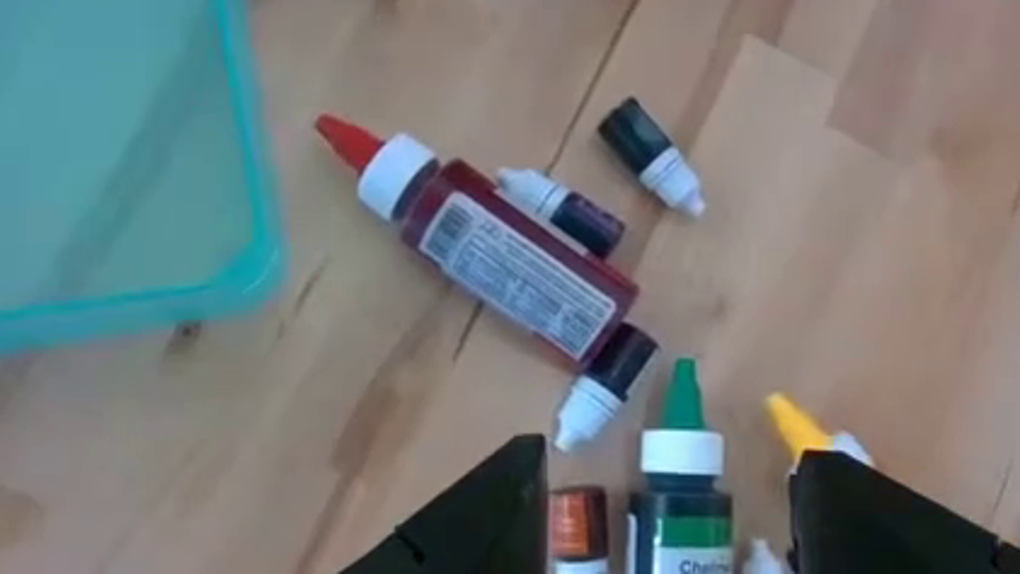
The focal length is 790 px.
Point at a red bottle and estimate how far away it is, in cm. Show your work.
Position in the image: (565, 296)
Opposite edges: (319, 122), (611, 330)
Apparent size = sqrt((611 - 319)**2 + (330 - 122)**2) = 359 px
Real size ~ 11.9 cm
Depth = focal length * real size / apparent size = 790 * 11.9 / 359 = 26.2 cm
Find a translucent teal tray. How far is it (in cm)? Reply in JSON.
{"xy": [54, 204], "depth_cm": 26.0}
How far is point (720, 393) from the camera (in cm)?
29.1
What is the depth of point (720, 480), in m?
0.286
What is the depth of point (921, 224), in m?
0.315
